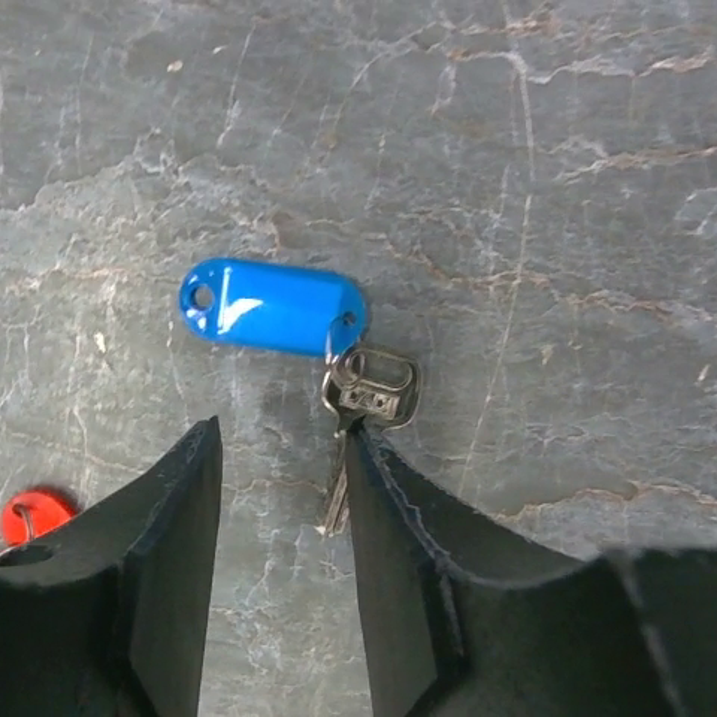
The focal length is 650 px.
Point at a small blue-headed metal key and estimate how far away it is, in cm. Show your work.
Position in the image: (290, 309)
Edge pixels: (179, 293), (367, 320)
Span in the image = sqrt((367 - 179)**2 + (320 - 293)**2) = 190 px
Physical span ~ 4.9 cm
Distance = focal length * physical span / span in the image = 650 * 4.9 / 190 = 16.8 cm
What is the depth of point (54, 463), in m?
0.183
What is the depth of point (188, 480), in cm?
10.3
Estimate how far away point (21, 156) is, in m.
0.172
